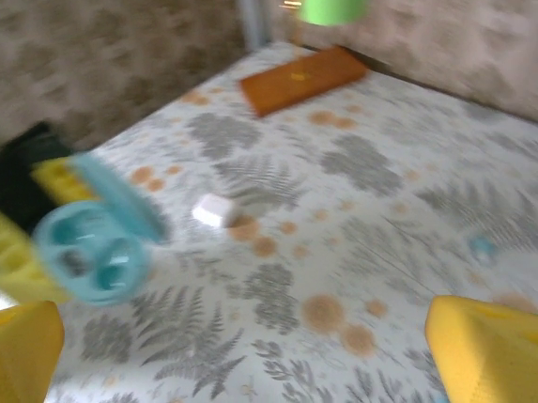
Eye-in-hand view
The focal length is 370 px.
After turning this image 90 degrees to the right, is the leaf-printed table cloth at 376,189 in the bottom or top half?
bottom
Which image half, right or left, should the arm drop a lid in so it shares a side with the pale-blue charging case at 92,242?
left
